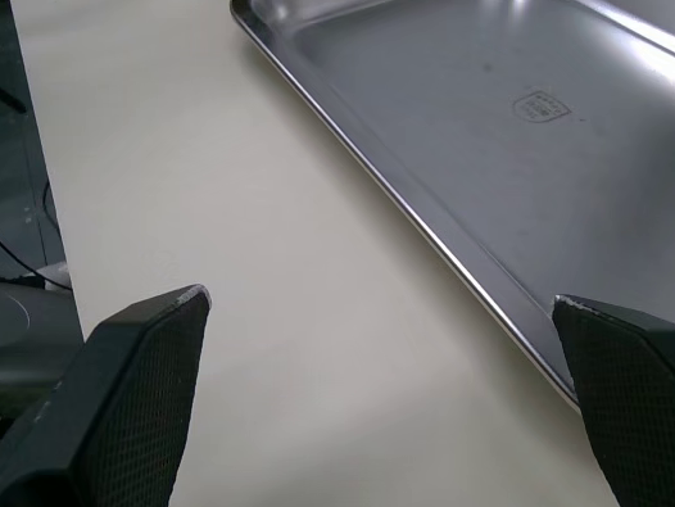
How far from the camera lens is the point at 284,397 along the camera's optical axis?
0.484ft

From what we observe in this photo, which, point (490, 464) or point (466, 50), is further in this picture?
point (466, 50)

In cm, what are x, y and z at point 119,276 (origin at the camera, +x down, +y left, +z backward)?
(0.9, 8.0, -18.5)

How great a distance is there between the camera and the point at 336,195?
20.2cm

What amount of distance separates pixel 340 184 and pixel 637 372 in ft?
0.486

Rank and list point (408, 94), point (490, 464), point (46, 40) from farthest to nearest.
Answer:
point (46, 40)
point (408, 94)
point (490, 464)

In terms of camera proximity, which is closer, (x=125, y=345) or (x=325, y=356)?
(x=125, y=345)

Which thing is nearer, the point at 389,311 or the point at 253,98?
the point at 389,311

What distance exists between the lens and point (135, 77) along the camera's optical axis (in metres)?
0.273

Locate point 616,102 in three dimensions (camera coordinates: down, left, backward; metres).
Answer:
(-0.069, -0.127, -0.226)

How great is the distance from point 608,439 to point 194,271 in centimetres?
14.4

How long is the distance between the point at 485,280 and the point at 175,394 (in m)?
0.091

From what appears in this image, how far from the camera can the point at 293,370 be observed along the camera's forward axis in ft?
0.504

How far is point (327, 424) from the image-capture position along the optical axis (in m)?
0.142

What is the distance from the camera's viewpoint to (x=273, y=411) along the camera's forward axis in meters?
0.144

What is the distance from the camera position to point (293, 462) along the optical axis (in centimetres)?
13.3

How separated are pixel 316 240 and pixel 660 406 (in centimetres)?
13.5

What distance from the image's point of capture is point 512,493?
0.402 ft

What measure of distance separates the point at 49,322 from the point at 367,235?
0.939 feet

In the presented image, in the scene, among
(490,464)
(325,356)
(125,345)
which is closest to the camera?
(125,345)

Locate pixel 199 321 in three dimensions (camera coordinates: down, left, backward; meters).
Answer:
(0.013, 0.027, -0.097)

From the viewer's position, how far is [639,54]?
0.248m

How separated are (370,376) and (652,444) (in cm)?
9.0
